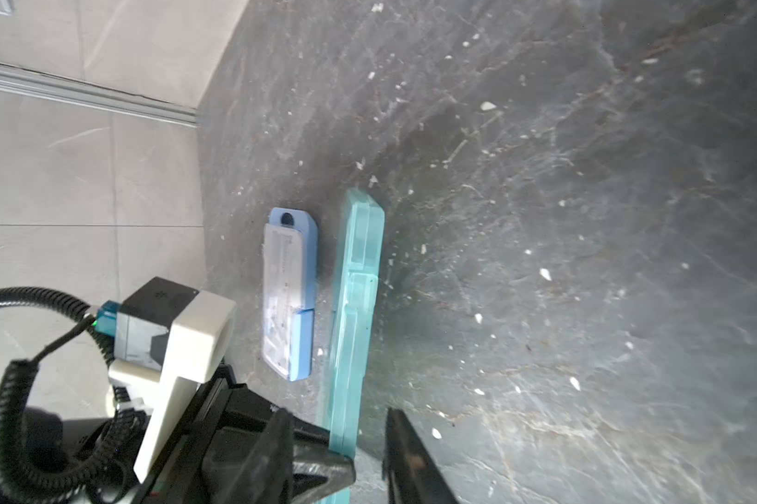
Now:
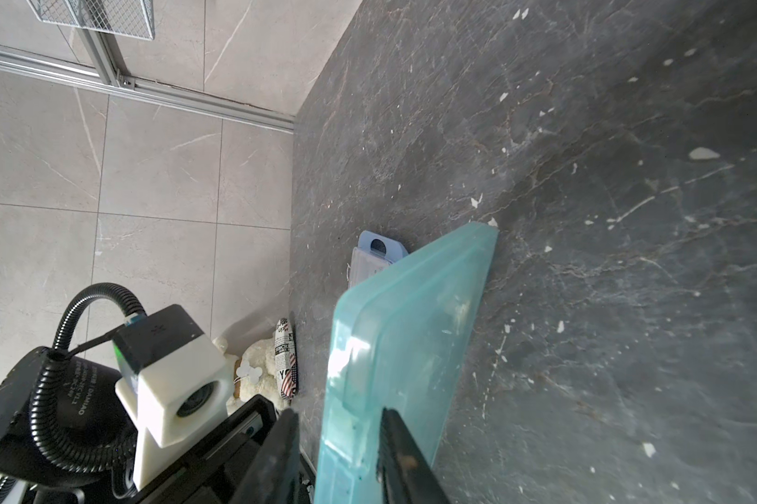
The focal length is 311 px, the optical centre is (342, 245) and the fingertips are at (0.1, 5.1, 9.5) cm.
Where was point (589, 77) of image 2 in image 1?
[424, 56]
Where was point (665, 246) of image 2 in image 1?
[475, 173]
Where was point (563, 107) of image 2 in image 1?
[410, 81]
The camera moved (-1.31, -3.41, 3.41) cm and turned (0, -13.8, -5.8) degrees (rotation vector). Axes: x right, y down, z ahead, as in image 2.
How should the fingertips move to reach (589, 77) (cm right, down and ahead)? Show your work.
Same point in image 1: (424, 56)
Lens distortion: small
Corrected for the turn = (424, 56) rotated by (0, 13.8, 5.8) degrees = (533, 50)
Disparity in x = 533 − 589 = -56 px
Pixels from centre = 533 − 342 = 191 px
Depth = (focal length × move right − pixels from centre × move ahead) / disparity = (311 × (-1.31) − 191 × 3.41) / (-56) = (-407.41 − 651.31) / (-56) = -1058.72 / (-56) = 18.9 cm
Right of the camera ≈ 15.1 cm
Down from the camera ≈ -9.6 cm
Offset = (right, down, depth) − fingertips = (15.1, -9.6, 18.9) − (0.1, 5.1, 9.5) = (15.0, -14.7, 9.4) cm
Between the fingers? no
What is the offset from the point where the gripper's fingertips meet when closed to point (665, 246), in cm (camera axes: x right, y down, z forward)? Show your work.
Same point in image 1: (475, 173)
Lens distortion: small
Corrected for the turn = (475, 173) rotated by (0, 13.8, 5.8) degrees = (584, 182)
Disparity in x = 584 − 665 = -81 px
Pixels from centre = 584 − 342 = 242 px
Depth = (focal length × move right − pixels from centre × move ahead) / disparity = (311 × (-1.31) − 242 × 3.41) / (-81) = (-407.41 − 825.22) / (-81) = -1232.63 / (-81) = 15.2 cm
Right of the camera = (x − centre x) × depth / focal length = (665 − 342) × 15.2 / 311 = 15.8 cm
Down from the camera = (y − centre y) × depth / focal length = (246 − 245) × 15.2 / 311 = 0.0 cm
Offset = (right, down, depth) − fingertips = (15.8, 0.0, 15.2) − (0.1, 5.1, 9.5) = (15.7, -5.1, 5.7) cm
Between the fingers? no
